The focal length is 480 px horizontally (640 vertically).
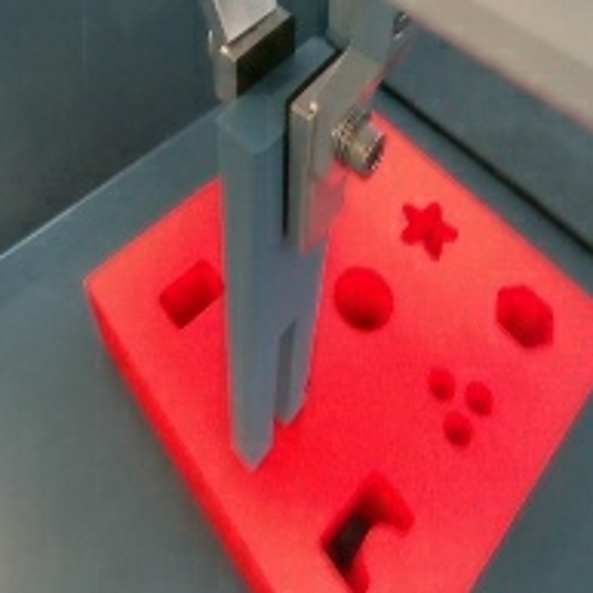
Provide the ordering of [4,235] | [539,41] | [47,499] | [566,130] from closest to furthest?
[539,41], [47,499], [4,235], [566,130]

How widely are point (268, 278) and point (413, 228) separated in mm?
191

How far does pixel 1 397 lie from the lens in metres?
0.29

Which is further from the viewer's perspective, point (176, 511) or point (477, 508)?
point (176, 511)

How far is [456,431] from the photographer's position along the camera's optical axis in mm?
259

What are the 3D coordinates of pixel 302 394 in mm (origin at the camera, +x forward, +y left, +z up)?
(229, -3, -35)

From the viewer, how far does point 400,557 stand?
0.720 feet

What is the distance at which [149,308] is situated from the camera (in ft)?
0.88

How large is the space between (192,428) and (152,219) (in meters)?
0.17

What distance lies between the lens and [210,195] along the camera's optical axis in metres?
0.31

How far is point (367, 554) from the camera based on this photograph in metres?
0.22

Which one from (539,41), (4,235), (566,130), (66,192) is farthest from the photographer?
(566,130)

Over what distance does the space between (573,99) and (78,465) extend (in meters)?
0.28

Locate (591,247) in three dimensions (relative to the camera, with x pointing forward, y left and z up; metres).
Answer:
(0.385, -0.226, 0.028)

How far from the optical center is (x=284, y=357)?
0.665 ft

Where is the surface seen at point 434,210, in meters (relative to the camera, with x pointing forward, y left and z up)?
(0.328, -0.092, 0.043)

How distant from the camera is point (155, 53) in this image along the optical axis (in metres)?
0.38

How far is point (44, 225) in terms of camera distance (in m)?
0.35

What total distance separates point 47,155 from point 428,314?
0.920 feet

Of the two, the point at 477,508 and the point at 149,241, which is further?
the point at 149,241

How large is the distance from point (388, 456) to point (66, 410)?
19.4 centimetres

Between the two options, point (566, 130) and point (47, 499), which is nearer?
point (47, 499)
